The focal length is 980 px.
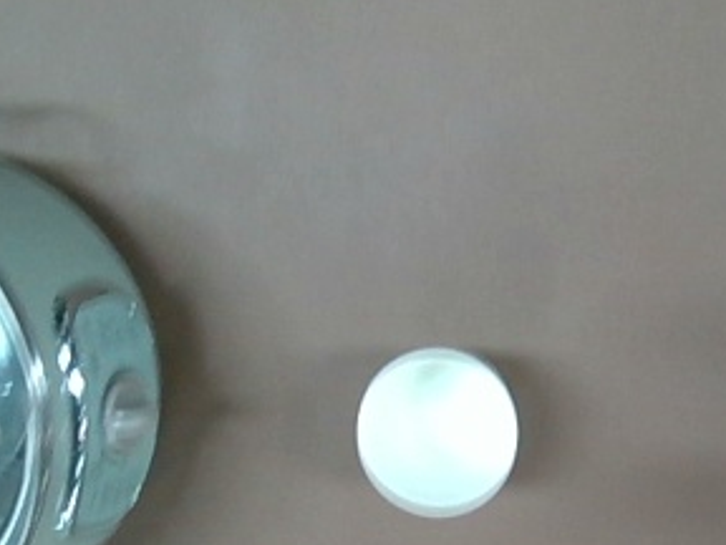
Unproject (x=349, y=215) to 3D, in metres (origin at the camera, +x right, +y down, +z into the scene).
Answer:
(-0.006, -0.030, 0.553)

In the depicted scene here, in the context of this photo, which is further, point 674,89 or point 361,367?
point 361,367

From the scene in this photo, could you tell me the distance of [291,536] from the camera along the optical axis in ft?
1.869

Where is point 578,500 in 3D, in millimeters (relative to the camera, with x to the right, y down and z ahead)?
(121, 128, 532)

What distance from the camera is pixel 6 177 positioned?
52.6 cm

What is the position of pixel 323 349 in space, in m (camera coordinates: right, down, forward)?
(-0.021, 0.044, 0.560)

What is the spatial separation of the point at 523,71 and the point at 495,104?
23mm

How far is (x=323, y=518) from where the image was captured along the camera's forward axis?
1.854 feet

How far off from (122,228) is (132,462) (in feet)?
0.465

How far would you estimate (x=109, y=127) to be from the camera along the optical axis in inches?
22.82

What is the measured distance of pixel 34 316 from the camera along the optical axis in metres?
0.458

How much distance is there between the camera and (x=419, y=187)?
544mm

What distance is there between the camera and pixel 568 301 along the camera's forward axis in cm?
53.0

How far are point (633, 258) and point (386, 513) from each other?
20.1 cm

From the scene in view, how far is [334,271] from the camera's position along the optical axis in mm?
557

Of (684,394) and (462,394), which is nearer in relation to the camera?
(462,394)

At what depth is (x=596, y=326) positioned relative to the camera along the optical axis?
527mm

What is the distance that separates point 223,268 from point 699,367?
27.1 centimetres

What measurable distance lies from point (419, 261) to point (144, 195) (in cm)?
15.7

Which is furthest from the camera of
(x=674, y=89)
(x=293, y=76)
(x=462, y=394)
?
(x=293, y=76)

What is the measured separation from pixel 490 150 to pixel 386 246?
0.253ft

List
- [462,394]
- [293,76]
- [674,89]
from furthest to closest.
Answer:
[293,76] > [674,89] > [462,394]
